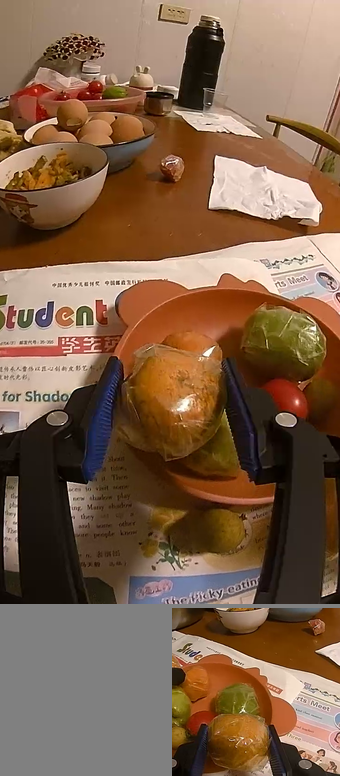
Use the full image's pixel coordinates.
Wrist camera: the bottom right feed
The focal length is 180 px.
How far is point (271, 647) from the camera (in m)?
0.311
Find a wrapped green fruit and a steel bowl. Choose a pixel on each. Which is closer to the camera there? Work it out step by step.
Wrapped green fruit: pixel (238, 699), depth ≈ 16.3 cm
Steel bowl: pixel (175, 608), depth ≈ 35.3 cm
Depths: 16.3 < 35.3
Closer: wrapped green fruit
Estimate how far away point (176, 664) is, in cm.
18.8
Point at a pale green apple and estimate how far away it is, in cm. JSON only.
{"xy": [172, 708], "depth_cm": 17.2}
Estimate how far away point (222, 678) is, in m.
0.233
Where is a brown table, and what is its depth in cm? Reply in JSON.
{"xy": [283, 642], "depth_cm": 32.3}
